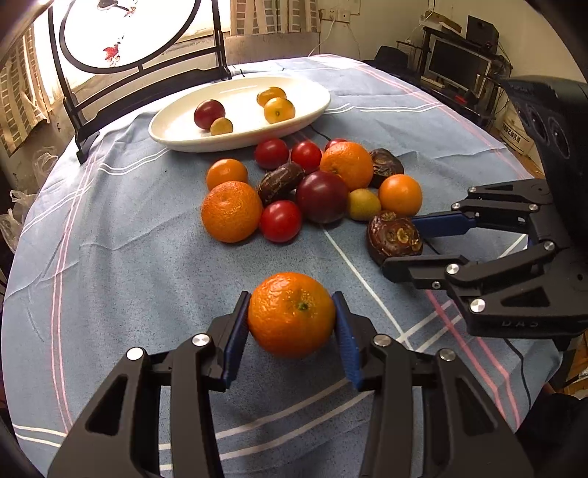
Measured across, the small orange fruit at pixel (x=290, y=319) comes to 4.1 cm.
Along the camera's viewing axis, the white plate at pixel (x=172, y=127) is 26.1 cm out.
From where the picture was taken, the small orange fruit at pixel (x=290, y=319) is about 9.2 cm away.
